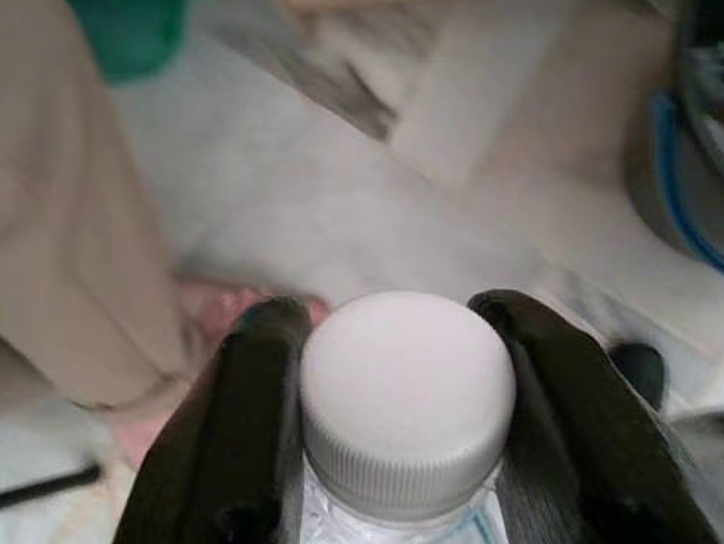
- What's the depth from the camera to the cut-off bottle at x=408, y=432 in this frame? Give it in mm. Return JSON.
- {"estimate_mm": 73}
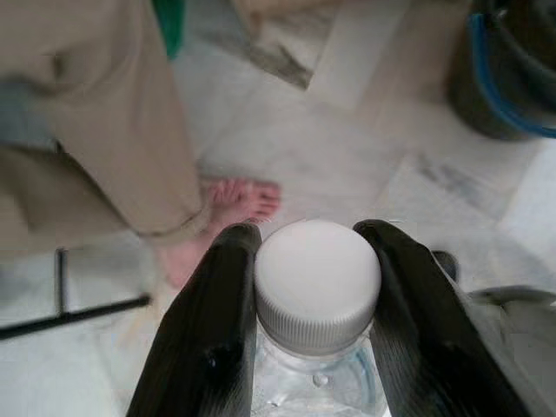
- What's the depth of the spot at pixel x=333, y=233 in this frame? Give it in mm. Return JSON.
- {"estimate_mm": 86}
